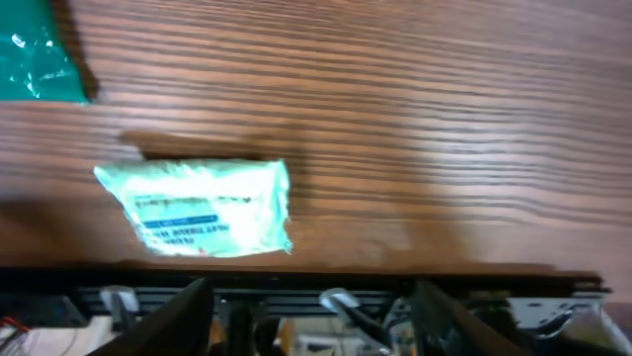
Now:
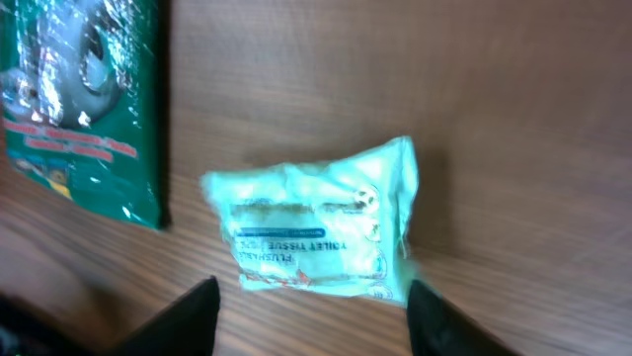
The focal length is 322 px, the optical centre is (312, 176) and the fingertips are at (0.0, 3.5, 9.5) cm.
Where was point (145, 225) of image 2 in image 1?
[62, 100]
